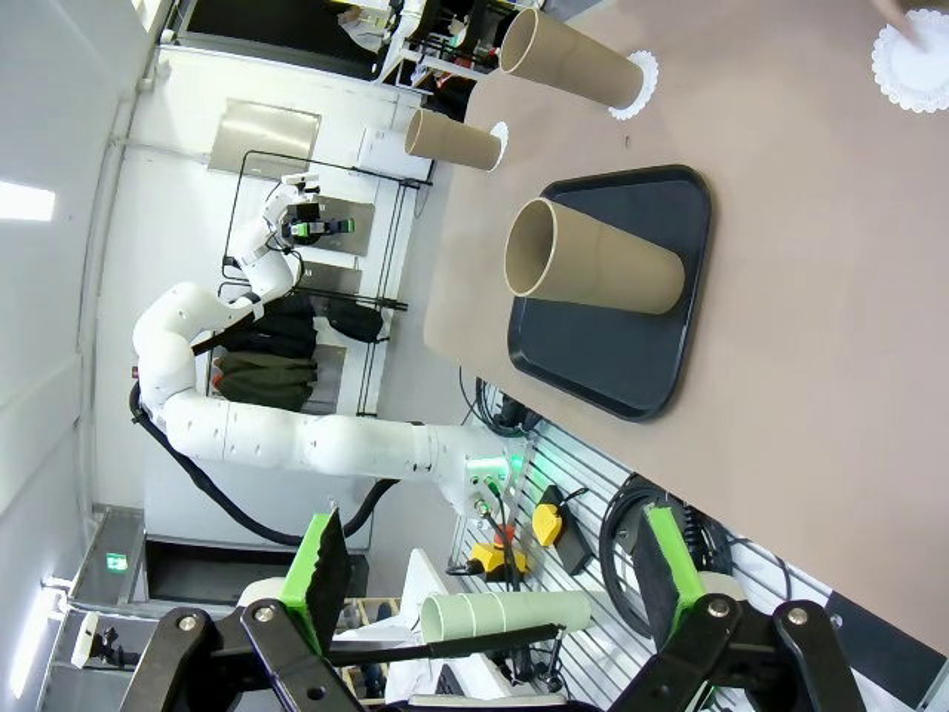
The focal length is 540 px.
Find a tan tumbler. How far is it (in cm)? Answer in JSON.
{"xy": [565, 255], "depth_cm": 41.4}
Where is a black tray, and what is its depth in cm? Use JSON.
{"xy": [614, 359], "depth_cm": 57.2}
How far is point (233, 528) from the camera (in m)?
4.27
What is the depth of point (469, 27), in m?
2.64
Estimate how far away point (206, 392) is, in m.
3.95
